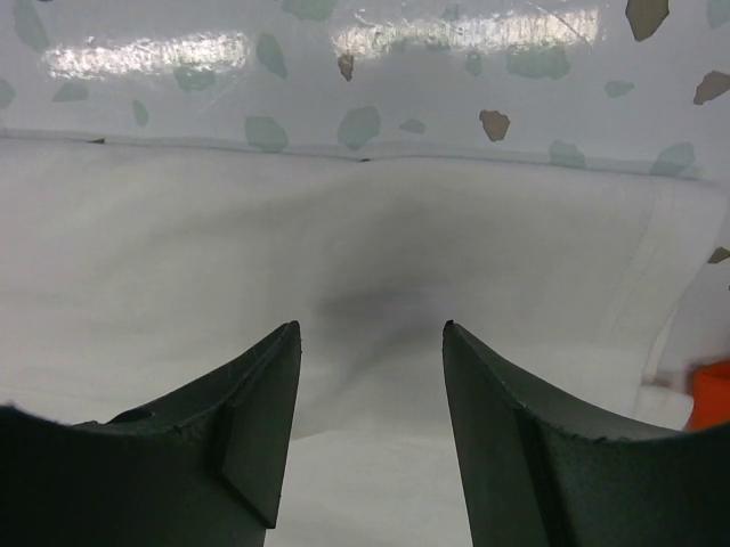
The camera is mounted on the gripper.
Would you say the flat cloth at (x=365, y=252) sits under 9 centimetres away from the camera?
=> nope
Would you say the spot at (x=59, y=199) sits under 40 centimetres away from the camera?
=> yep
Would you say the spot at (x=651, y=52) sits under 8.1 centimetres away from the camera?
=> nope
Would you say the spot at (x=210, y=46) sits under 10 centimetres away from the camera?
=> nope
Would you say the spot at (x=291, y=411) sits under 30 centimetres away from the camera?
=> yep
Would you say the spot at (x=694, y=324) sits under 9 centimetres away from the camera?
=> nope
